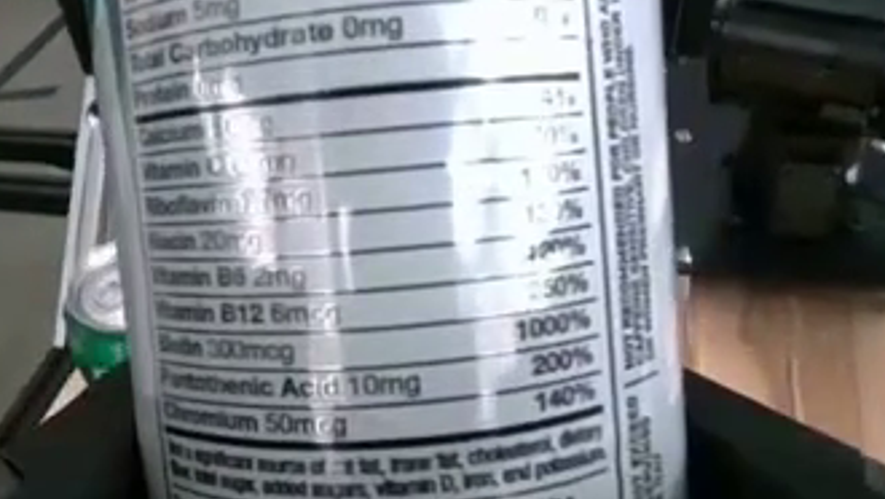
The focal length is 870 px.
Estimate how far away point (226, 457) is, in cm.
7.1
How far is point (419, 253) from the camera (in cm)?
6.6
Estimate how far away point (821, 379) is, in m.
0.395
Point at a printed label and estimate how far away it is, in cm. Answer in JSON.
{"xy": [379, 207], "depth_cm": 6.5}
